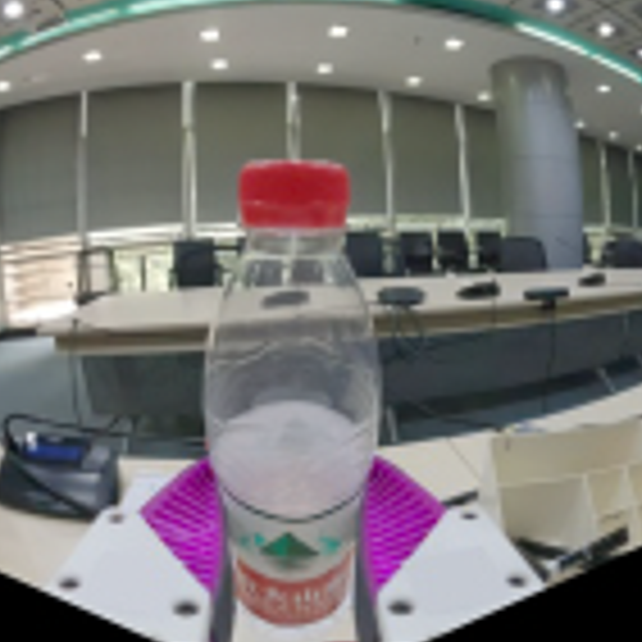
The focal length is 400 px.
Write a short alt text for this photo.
A clear plastic bottle with a red cap stands in front of a gripper in a conference room with long tables and black chairs.
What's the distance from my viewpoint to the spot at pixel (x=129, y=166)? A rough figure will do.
About 14 feet.
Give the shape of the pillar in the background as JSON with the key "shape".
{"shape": "cylindrical"}
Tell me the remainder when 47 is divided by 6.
The remainder is 5.
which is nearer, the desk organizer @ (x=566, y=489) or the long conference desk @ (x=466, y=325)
That's the desk organizer.
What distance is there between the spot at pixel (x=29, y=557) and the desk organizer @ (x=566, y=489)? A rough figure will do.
approx 2 feet
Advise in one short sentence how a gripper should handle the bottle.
Grip it gently around the body, keeping it upright and not squeezing hard enough to crush the thin plastic.
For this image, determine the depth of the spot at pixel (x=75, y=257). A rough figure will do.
Roughly 14 feet from the viewpoint.
